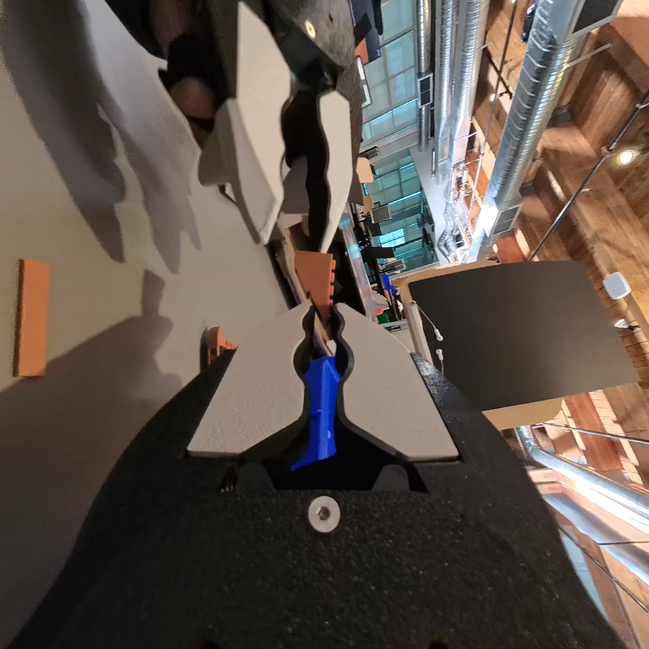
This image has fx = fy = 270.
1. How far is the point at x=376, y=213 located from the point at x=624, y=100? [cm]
around 275.4 centimeters
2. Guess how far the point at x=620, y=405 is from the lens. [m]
around 3.479 meters
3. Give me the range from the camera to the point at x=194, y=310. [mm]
around 196 millimeters
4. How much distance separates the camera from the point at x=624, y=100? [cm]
around 259.3 centimeters
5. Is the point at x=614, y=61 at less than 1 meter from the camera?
no
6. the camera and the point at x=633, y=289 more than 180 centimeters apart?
yes
